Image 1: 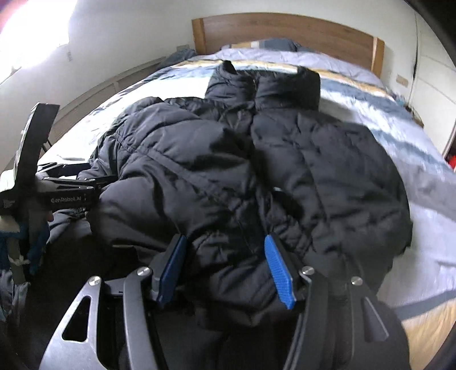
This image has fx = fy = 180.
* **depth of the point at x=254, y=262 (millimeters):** 110
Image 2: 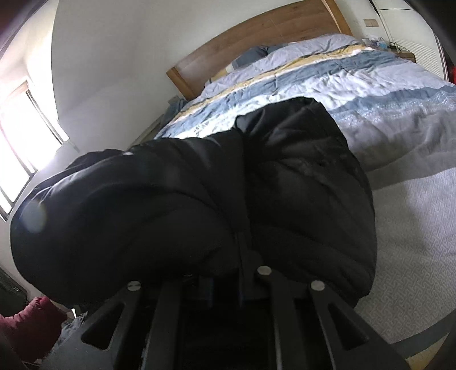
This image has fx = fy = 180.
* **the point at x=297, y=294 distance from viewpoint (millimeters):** 61
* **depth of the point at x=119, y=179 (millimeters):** 78
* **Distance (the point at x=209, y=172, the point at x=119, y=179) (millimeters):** 60
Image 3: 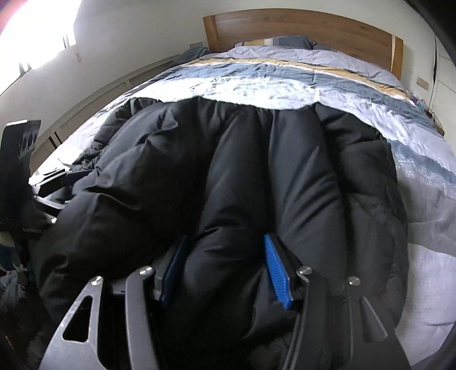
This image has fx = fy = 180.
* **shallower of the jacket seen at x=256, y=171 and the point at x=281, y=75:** jacket seen at x=256, y=171
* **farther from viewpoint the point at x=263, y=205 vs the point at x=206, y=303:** point at x=263, y=205
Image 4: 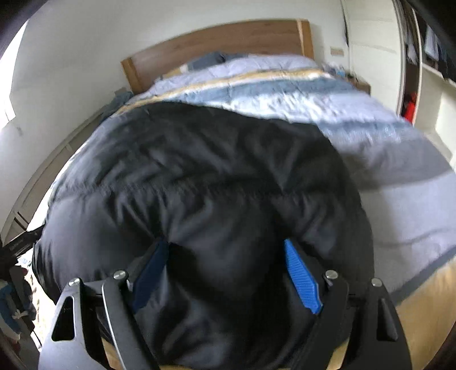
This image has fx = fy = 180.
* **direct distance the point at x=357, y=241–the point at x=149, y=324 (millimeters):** 159
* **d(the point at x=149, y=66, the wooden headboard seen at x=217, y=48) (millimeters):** 678
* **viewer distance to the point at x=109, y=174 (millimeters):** 136
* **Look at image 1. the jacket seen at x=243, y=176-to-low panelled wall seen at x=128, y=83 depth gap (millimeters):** 1121
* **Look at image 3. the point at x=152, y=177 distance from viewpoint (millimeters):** 114
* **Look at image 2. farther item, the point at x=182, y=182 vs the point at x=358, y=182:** point at x=358, y=182
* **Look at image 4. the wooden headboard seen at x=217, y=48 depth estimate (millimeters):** 1181
